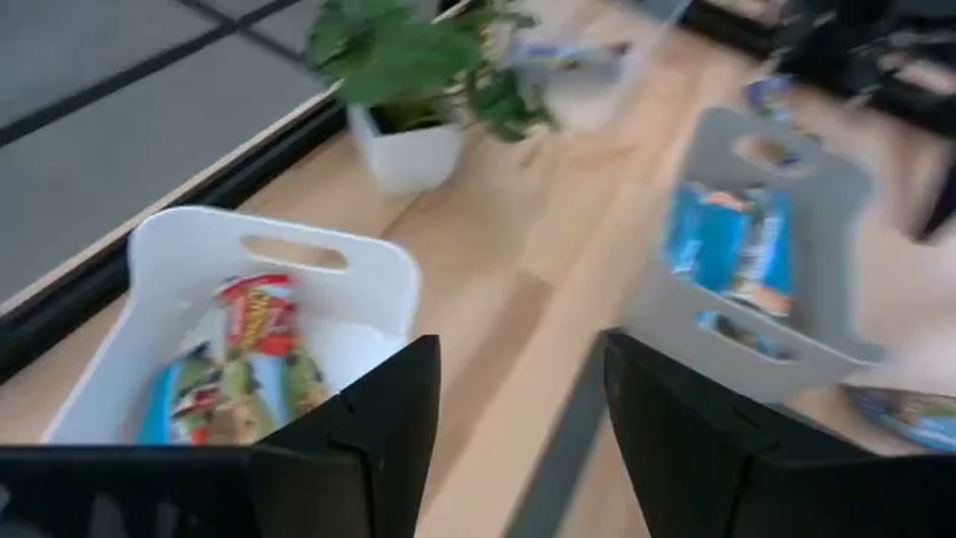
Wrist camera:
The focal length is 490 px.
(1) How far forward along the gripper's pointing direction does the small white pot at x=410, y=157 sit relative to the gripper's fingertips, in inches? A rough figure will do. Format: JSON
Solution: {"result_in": 10}
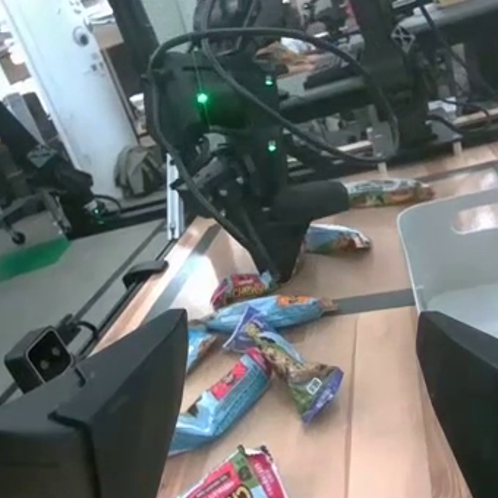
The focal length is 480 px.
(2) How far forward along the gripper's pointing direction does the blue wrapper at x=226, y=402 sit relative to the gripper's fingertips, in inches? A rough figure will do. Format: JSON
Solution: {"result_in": 7}
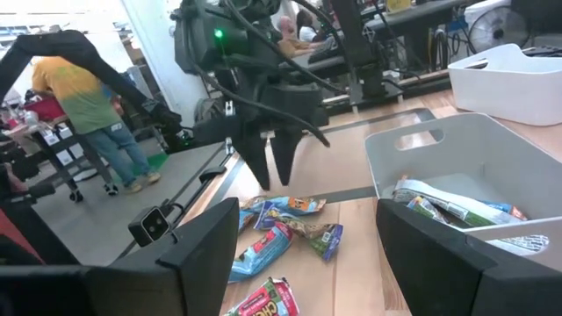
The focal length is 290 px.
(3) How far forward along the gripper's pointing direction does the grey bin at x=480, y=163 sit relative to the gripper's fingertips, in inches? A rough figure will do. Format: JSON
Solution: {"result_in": 9}
